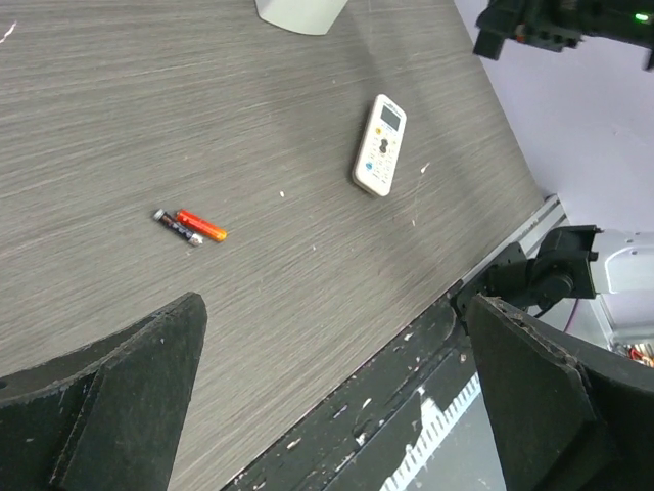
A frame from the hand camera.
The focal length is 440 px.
Operator: How long would a straight line from the spot at <649, 62> to the spot at <220, 299> be?
A: 19.4cm B: 82.8cm C: 40.1cm D: 171.0cm
Robot: C: 40.1cm
Operator: Guess how far the spot at <649, 62> is from the lens.
A: 71.8cm B: 33.7cm
Robot: B: 33.7cm
Operator: depth from camera for the spot at <634, 391>
A: 6.4cm B: 4.6cm C: 9.0cm
Robot: A: 6.4cm
Operator: How far back from the lens is the spot at <351, 233>?
A: 92.8cm B: 48.2cm
Robot: B: 48.2cm
Operator: Any idea how far the spot at <391, 120> is from the spot at <408, 45>?
A: 17.6cm B: 10.9cm
Robot: A: 17.6cm
Operator: I want to know how far the spot at <220, 299> is from the camera.
A: 37.8cm B: 62.6cm C: 103.6cm D: 171.6cm
Robot: A: 37.8cm
